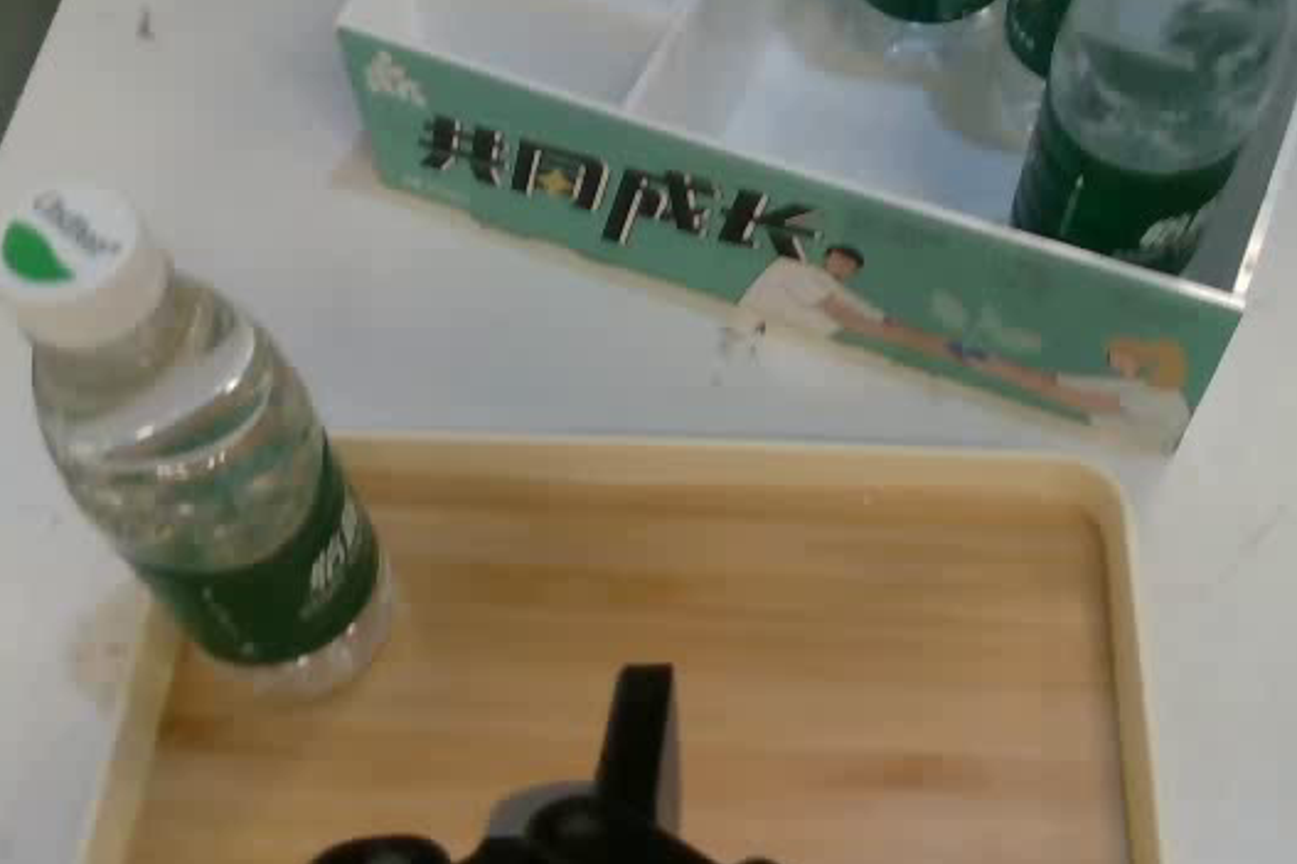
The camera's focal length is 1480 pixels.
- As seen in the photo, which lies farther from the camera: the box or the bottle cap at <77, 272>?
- the box
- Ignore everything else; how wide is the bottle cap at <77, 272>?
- 1.2 in
